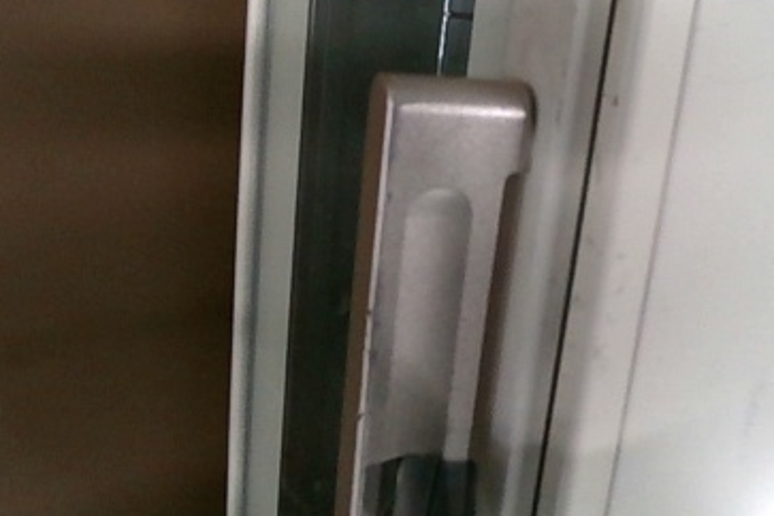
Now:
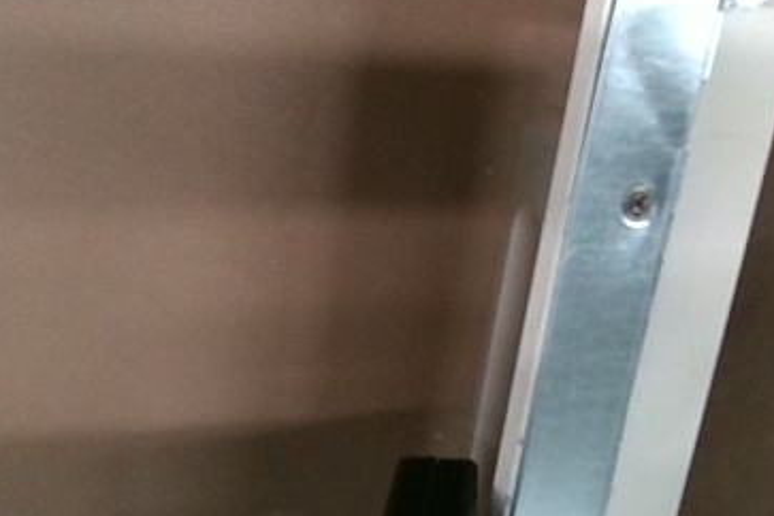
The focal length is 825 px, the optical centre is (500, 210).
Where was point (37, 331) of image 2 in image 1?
out of view
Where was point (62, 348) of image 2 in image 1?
out of view
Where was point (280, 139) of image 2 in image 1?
out of view
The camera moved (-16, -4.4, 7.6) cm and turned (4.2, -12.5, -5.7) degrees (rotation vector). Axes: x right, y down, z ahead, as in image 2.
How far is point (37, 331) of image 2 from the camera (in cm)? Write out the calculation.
Same point in image 1: out of view, so can't triangulate
Depth by eye ≈ 15.0 cm
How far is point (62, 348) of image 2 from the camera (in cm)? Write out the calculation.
Same point in image 1: out of view, so can't triangulate
Depth by eye ≈ 15.3 cm
